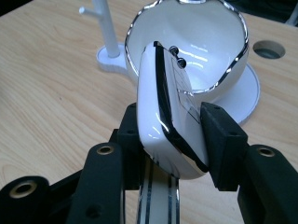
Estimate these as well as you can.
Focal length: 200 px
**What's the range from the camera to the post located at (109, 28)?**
about 29.5 cm

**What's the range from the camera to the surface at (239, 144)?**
about 7.0 cm

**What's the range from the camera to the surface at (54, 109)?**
about 29.8 cm

